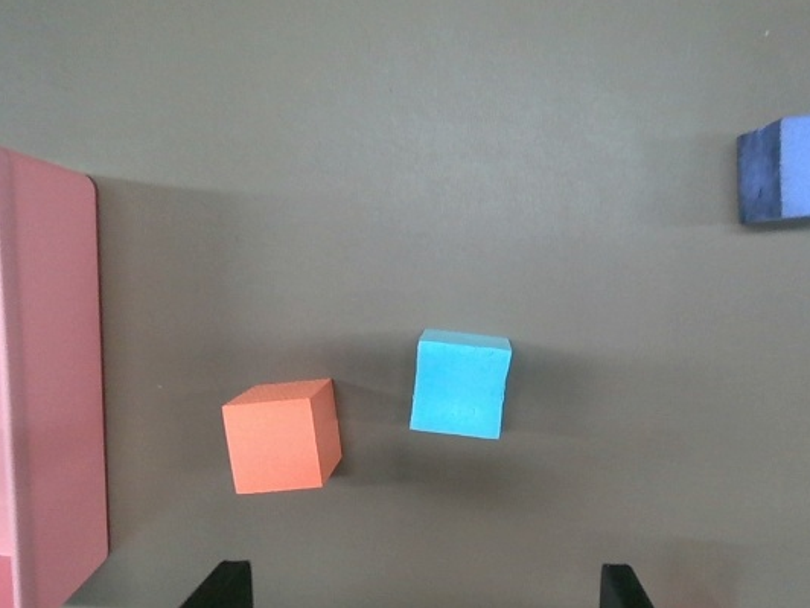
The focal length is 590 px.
Tell me the along-axis distance from the gripper's tips to the block at (463,369). Report lengths in inches. Round it. Say it as you would aloud.
Answer: Nine inches.
does the pink bin at (40,454) fall within 8 inches of gripper tips
Answer: No.
